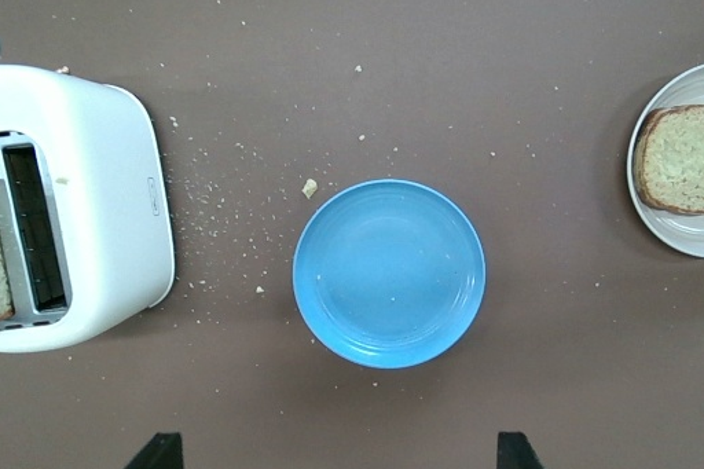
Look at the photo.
Poking the toaster so it moves toward the image's vertical centre line: left or right side? left
Would tapping the toaster from the right move it closer to the middle of the image? no
